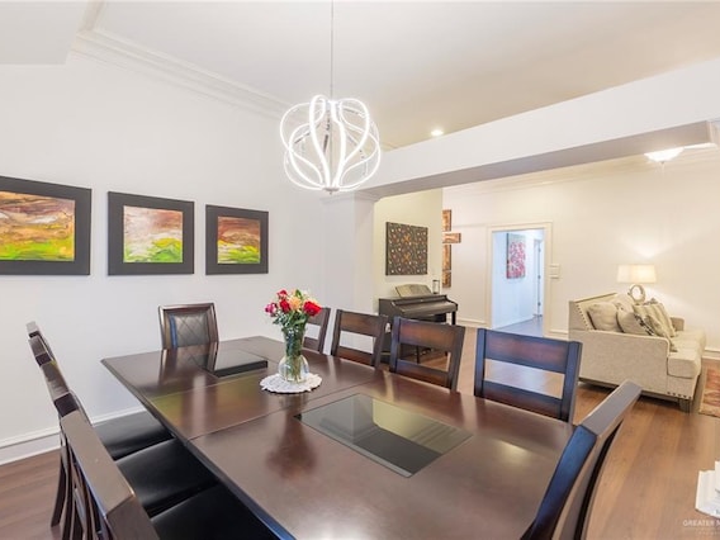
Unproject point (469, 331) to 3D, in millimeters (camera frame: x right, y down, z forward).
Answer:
(2160, 1217, 7401)

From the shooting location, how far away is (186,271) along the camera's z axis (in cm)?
324

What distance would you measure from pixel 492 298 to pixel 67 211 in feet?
22.9

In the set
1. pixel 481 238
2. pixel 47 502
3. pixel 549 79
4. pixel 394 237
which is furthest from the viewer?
pixel 481 238

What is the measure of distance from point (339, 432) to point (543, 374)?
13.3ft

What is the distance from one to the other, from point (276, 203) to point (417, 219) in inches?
102

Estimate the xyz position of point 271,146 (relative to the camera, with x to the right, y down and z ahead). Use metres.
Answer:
(-0.94, -1.31, 3.89)

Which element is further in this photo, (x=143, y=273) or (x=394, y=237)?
(x=394, y=237)

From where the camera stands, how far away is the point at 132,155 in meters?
2.94

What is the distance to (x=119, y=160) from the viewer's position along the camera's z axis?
2.87 metres

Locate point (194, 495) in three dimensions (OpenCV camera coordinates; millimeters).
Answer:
(-655, 889, 1447)

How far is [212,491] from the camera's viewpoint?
1365 millimetres

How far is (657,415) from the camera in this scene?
337 cm

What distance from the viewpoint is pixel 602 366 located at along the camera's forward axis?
3.91m

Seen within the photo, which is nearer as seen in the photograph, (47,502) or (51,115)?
(47,502)

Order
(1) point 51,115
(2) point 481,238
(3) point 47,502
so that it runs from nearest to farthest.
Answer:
1. (3) point 47,502
2. (1) point 51,115
3. (2) point 481,238

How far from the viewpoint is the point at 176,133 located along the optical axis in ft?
10.4

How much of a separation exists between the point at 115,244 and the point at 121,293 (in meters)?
0.39

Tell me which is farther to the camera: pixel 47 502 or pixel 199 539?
pixel 47 502

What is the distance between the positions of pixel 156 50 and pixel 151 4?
1.78 feet

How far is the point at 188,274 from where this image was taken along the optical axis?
327cm

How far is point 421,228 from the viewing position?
587 cm

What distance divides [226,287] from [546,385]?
362cm
